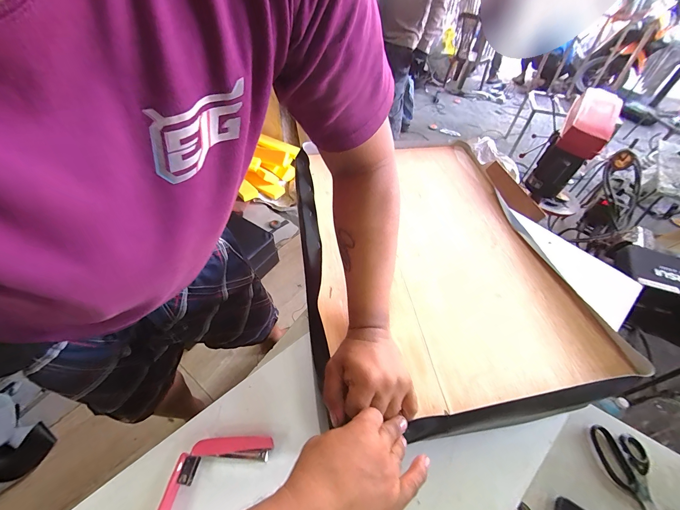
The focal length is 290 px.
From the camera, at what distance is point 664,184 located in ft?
6.438

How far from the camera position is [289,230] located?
6.107ft

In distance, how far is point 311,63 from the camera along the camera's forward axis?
0.238 m

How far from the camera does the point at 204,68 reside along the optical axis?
19.1 cm

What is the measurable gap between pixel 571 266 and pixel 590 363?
0.422m

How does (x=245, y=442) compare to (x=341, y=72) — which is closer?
(x=341, y=72)

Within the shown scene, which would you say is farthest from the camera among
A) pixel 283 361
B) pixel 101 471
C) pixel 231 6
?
pixel 101 471

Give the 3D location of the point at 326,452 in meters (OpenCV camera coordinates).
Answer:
(-0.012, 0.177, 0.261)

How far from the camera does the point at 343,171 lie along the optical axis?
1.250 feet

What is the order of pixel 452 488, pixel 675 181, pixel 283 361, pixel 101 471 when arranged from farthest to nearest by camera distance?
pixel 675 181 > pixel 101 471 > pixel 283 361 > pixel 452 488

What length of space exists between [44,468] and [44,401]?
0.247m

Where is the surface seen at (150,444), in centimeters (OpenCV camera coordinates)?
(-69.9, 70.1, 107.8)

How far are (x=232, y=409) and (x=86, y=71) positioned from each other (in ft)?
1.534

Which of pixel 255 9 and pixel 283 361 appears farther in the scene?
pixel 283 361

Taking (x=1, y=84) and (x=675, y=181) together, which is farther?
(x=675, y=181)

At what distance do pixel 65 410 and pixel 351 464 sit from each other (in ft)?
4.761

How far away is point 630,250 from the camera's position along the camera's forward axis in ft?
3.713

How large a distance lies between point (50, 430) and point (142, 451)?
36.4 centimetres

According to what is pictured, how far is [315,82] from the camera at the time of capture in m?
0.263

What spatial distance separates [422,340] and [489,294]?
0.153m

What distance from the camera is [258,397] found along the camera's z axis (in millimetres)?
485

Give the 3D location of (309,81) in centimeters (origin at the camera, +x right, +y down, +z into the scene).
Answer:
(-2.7, -15.7, 26.4)

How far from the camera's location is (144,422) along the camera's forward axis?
1104 millimetres
